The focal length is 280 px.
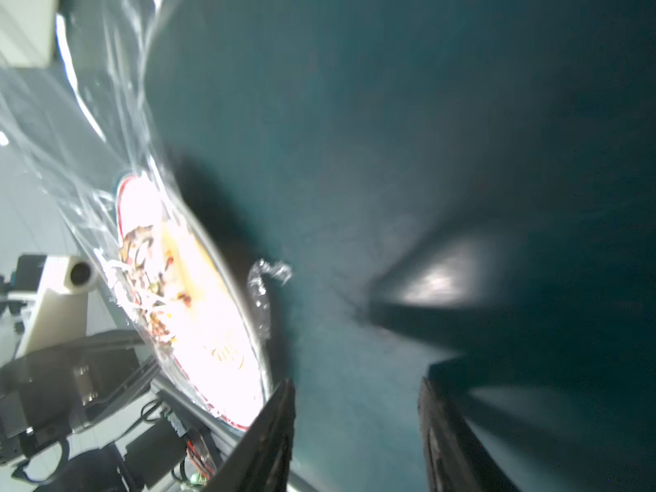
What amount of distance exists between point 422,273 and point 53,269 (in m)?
0.30

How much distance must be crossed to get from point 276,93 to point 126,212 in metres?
0.15

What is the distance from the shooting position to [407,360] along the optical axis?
0.323 ft

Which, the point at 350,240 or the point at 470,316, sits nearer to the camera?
the point at 470,316

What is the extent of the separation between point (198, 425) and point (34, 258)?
23.7cm

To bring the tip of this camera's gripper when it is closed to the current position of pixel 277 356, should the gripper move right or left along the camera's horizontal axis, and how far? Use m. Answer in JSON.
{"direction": "left", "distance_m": 0.041}

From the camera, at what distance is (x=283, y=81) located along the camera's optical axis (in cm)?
9.2

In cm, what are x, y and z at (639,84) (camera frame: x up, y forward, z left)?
(2.6, 4.4, -5.4)

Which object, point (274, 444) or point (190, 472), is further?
point (190, 472)

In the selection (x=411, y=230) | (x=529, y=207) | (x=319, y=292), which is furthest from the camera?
(x=319, y=292)

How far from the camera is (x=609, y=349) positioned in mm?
58

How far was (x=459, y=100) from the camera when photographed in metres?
0.06

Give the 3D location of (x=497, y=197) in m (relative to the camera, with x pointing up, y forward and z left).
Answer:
(0.011, 0.063, -0.041)

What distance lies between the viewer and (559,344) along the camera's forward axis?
0.06m

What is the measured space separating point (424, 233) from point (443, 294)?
1.8 cm

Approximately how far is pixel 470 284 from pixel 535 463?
0.06m

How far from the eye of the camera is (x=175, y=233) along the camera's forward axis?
0.498 ft

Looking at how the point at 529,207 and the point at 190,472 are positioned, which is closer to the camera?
the point at 529,207

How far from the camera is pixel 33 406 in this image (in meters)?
0.21

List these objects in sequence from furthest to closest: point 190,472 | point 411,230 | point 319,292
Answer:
point 190,472
point 319,292
point 411,230

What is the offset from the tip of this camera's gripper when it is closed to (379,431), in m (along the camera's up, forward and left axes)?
(-0.027, 0.029, -0.012)

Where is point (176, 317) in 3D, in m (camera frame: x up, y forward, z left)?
(-0.042, 0.181, 0.095)

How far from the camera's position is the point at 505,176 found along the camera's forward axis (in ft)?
0.20

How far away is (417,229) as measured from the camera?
0.08 m

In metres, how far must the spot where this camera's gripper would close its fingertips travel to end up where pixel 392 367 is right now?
0.02

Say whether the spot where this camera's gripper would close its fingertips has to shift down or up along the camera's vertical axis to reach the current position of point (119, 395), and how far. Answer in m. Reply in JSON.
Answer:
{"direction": "down", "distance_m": 0.066}

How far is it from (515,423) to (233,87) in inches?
5.64
